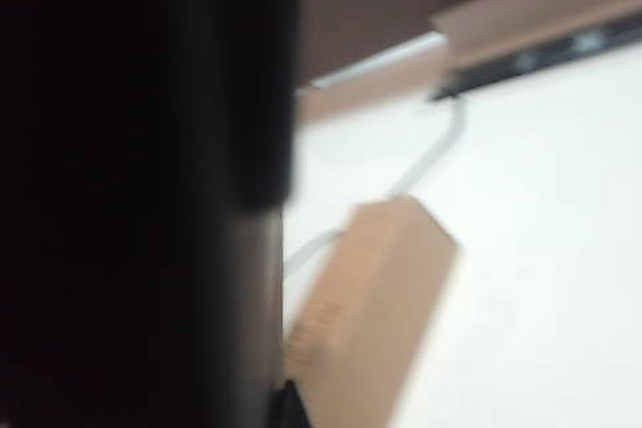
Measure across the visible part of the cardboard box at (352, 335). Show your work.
True size ≈ 8.3 cm
Opposite edges: (300, 315), (411, 359)
Size in the image = sqrt((411 - 300)^2 + (359 - 315)^2) = 119 px
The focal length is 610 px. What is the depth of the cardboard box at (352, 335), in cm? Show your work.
Distance from the camera = focal length * true size / size in the image = 610 * 8.3 / 119 = 42.5 cm
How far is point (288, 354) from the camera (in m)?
0.412
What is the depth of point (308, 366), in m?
0.387
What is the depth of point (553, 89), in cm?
54.6
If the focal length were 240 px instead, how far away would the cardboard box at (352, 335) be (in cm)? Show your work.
Distance from the camera = focal length * true size / size in the image = 240 * 8.3 / 119 = 16.7 cm
